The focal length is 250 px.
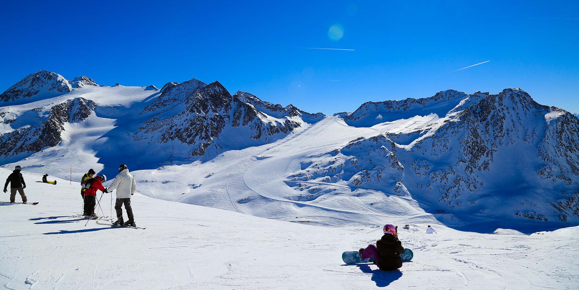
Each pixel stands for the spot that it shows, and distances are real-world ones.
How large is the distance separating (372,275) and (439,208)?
233 ft

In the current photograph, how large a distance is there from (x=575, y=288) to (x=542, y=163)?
10187cm

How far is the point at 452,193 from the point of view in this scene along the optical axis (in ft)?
230

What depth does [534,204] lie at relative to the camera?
65.3 metres

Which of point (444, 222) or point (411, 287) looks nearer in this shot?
point (411, 287)

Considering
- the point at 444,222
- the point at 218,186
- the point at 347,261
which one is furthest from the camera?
the point at 218,186

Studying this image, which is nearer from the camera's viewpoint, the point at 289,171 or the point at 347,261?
the point at 347,261

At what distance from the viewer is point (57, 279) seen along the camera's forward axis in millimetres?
4871

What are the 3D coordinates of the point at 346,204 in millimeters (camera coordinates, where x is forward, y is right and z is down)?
(58031, 13030, 13560)

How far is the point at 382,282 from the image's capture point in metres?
5.50

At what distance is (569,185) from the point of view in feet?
230

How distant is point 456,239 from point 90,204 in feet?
53.3

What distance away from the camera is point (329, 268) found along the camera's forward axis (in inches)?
257

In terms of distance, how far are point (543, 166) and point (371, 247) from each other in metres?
101

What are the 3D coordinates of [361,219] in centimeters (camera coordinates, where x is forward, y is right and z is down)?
(5147, 1461, 1514)

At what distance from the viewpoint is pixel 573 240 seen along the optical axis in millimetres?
8602

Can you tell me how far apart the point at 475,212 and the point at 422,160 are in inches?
780

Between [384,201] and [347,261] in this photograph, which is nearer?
[347,261]

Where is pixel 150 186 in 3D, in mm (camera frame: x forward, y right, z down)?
(72625, -39791, 11742)

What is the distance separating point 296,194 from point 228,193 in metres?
17.4

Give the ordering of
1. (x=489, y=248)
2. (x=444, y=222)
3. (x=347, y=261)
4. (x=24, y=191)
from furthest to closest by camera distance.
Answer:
1. (x=444, y=222)
2. (x=24, y=191)
3. (x=489, y=248)
4. (x=347, y=261)

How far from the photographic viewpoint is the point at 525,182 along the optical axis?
245 ft

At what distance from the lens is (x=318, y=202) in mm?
59312
